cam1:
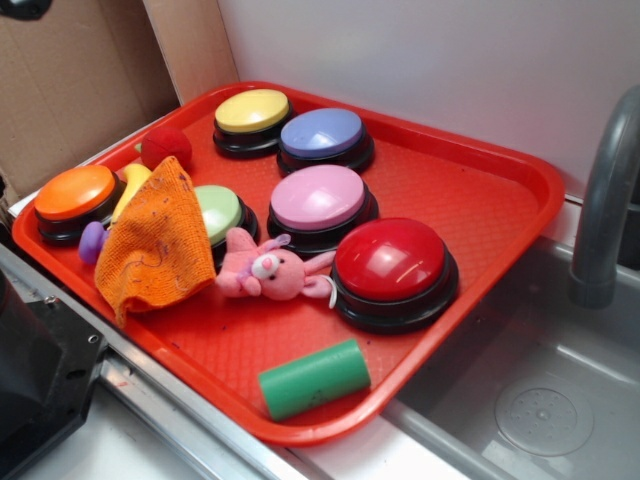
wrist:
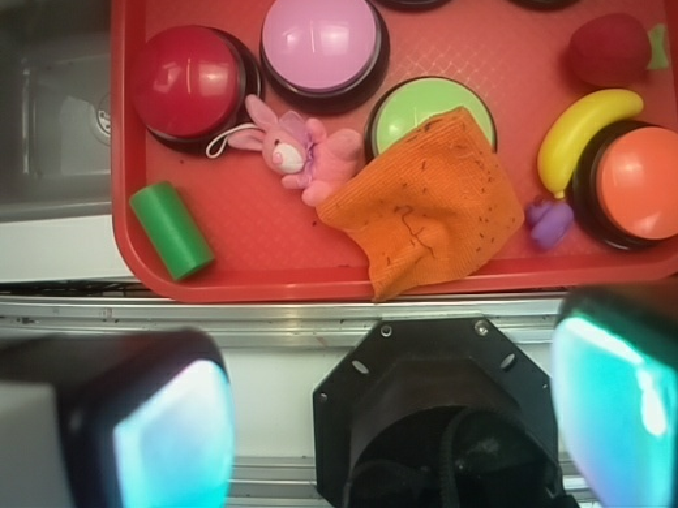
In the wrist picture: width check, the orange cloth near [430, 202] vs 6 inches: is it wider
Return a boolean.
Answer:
False
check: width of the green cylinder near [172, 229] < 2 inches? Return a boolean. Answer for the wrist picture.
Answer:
True
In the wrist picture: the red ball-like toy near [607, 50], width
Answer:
2.0 inches.
